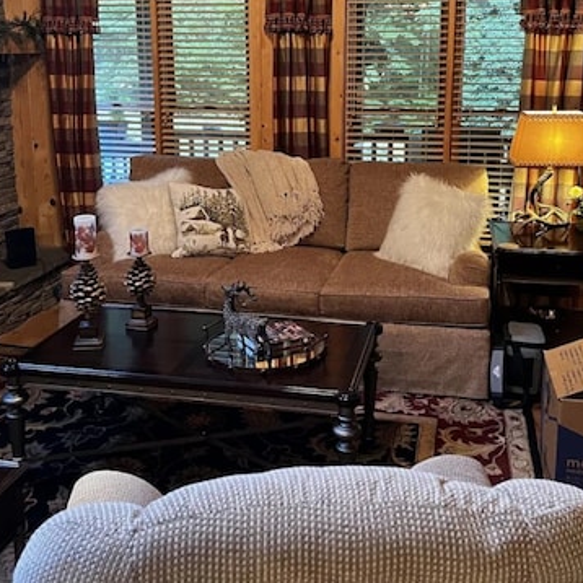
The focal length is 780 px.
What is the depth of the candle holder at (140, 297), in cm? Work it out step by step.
Opposite edges: (139, 256), (141, 331)
Real size ~ 28.7 cm
Size in the image = sqrt((141 - 139)**2 + (331 - 256)**2) = 75 px
Distance from the camera = focal length * real size / size in the image = 780 * 28.7 / 75 = 298.5 cm
